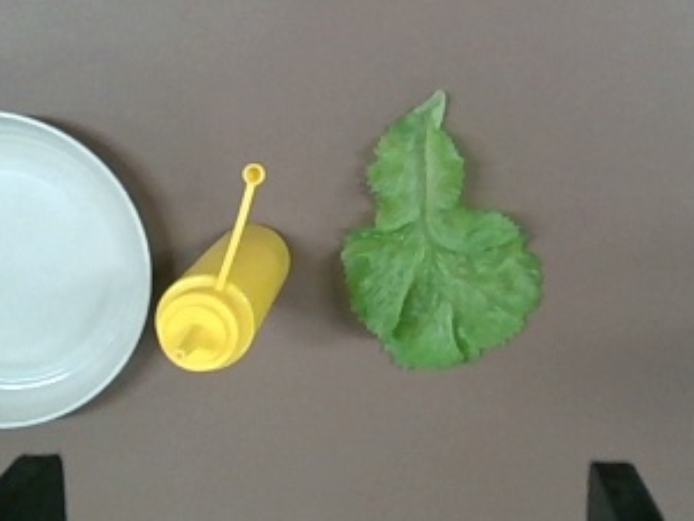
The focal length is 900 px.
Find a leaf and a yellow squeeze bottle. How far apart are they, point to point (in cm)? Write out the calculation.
Leaf: at (441, 270), depth ≈ 54.4 cm
Yellow squeeze bottle: at (210, 314), depth ≈ 40.9 cm
Difference in the image plane ≈ 11.3 cm
Depth difference = 54.4 - 40.9 = 13.5 cm
Straight-line distance = √(difference in the image plane² + depth difference²) = √(11.3² + 13.5²) = 17.6 cm
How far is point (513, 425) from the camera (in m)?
0.574
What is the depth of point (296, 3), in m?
0.543
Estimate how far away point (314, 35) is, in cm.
54.6
